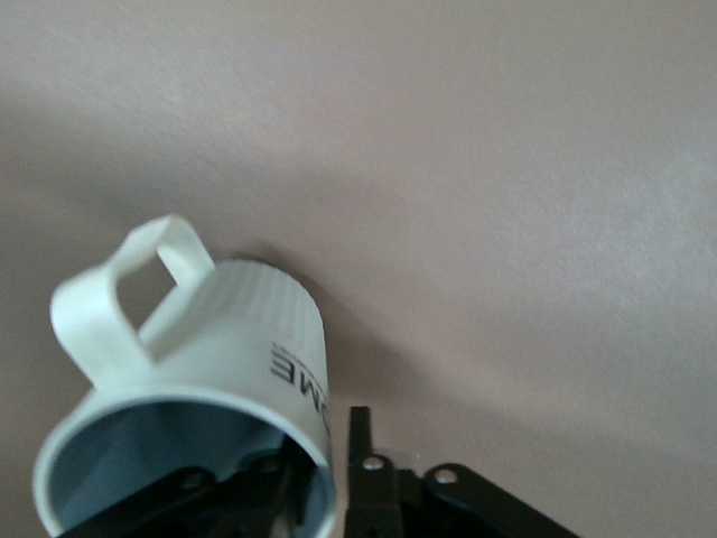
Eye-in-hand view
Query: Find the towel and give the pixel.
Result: This photo doesn't show any towel.
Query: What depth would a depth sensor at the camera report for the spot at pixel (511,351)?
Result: Looks like 8.0 inches.
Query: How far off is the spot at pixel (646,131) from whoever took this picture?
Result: I'd estimate 7.2 inches.
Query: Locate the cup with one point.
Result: (224,336)
